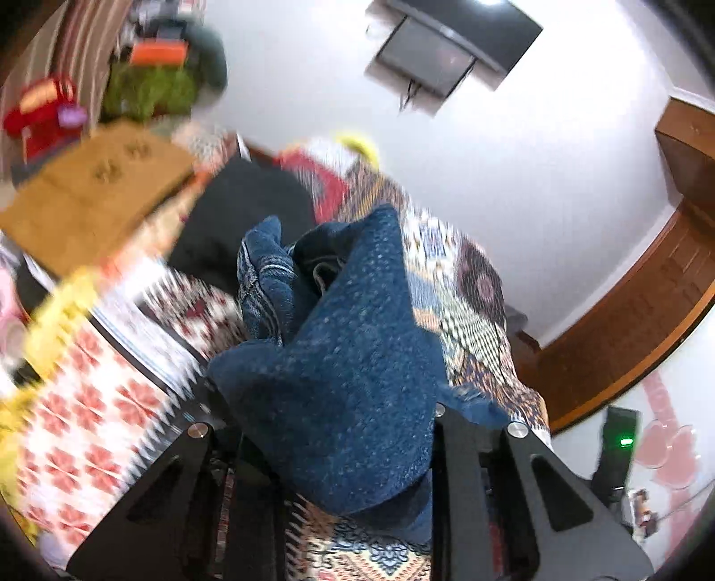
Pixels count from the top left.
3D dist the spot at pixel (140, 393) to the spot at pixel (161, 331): 6.4 centimetres
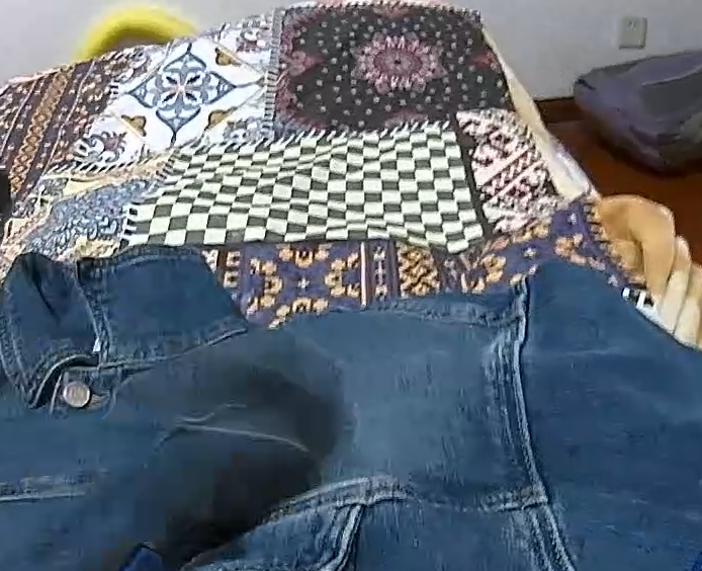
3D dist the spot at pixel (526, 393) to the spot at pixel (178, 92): 57.0 centimetres
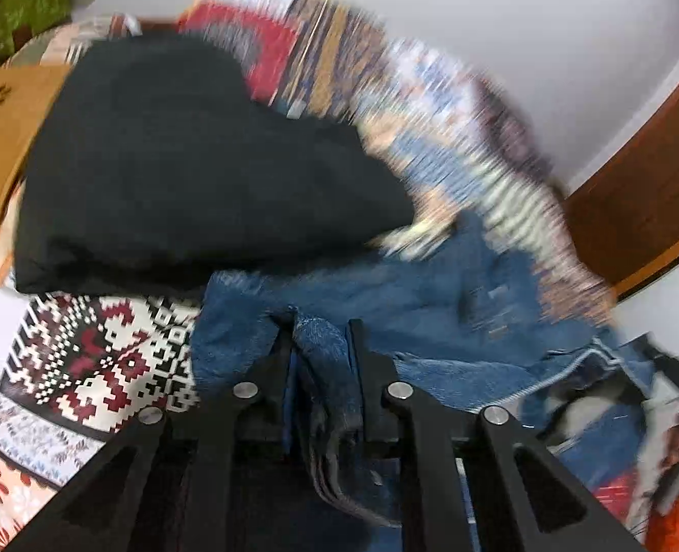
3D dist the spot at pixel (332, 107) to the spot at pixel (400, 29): 108.0 centimetres
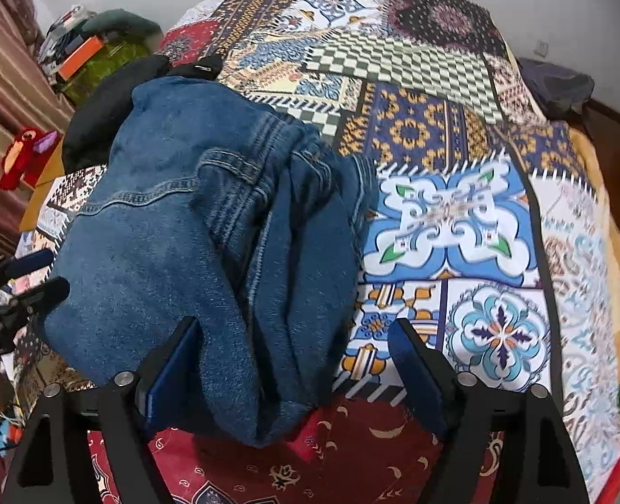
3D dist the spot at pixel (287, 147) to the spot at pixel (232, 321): 11.2 centimetres
